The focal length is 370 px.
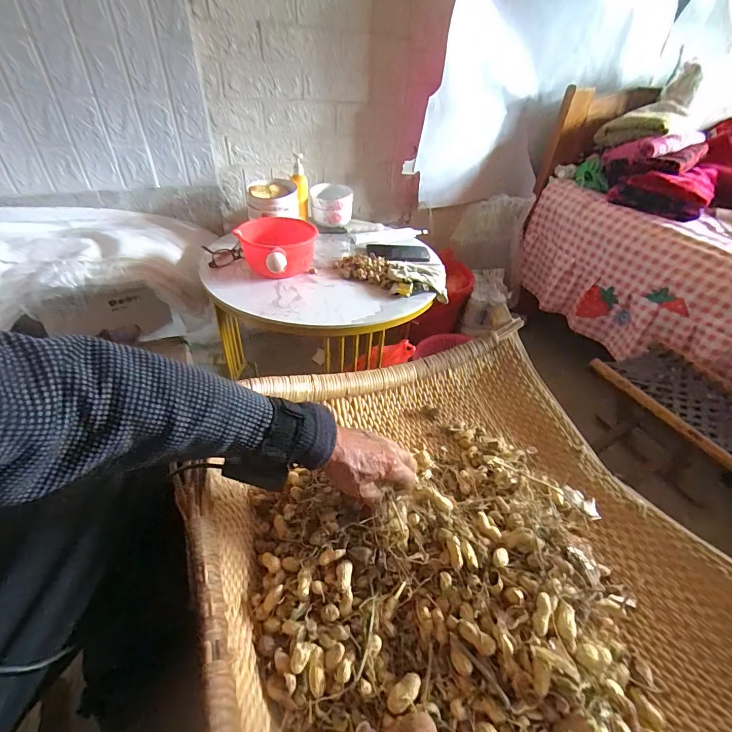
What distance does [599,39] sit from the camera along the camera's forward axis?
1.201 metres

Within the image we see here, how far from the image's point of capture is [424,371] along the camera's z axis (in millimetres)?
750

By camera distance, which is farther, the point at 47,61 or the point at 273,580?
the point at 47,61

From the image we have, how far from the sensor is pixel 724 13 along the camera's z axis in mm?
1357

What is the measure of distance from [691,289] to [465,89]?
83.5 centimetres

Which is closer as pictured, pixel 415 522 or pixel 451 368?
pixel 415 522

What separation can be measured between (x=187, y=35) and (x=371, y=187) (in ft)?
1.961

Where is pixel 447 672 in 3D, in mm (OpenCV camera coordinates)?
(83, 312, 391)

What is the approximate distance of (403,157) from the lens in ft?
3.885

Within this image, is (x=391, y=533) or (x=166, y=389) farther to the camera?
(x=391, y=533)

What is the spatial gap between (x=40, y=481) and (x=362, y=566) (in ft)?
1.101

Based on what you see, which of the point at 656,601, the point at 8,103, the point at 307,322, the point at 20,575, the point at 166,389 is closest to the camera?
the point at 166,389

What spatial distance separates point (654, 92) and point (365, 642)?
6.087ft

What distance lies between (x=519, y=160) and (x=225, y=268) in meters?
1.097

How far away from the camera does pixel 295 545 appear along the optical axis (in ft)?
1.566

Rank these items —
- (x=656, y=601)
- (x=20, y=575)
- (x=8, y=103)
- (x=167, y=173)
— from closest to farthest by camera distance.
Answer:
(x=20, y=575)
(x=656, y=601)
(x=8, y=103)
(x=167, y=173)

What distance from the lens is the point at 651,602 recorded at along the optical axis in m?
0.486

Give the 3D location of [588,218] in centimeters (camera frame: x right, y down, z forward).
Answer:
(72.3, -48.1, 122.0)

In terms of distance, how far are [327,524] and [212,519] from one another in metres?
0.137

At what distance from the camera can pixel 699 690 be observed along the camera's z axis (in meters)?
0.418

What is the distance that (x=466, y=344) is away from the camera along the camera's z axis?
788 millimetres

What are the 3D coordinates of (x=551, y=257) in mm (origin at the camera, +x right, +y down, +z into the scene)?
(676, -396, 1366)

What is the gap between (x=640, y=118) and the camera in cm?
119.0
